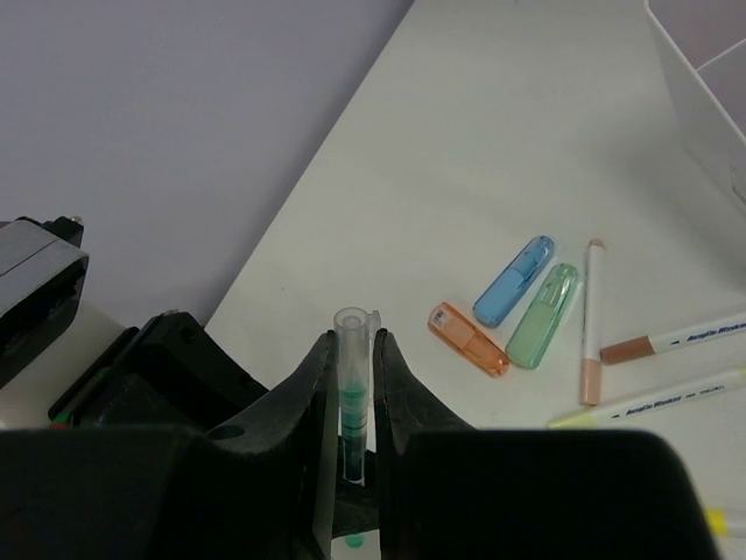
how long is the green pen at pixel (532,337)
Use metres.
0.086 m

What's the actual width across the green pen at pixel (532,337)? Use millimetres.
24 mm

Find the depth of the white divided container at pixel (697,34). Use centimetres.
25.4 cm

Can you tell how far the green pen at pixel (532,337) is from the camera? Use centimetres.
34.5 cm

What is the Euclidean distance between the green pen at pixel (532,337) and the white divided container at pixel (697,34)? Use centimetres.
21.1 cm

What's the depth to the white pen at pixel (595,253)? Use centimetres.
34.0 cm

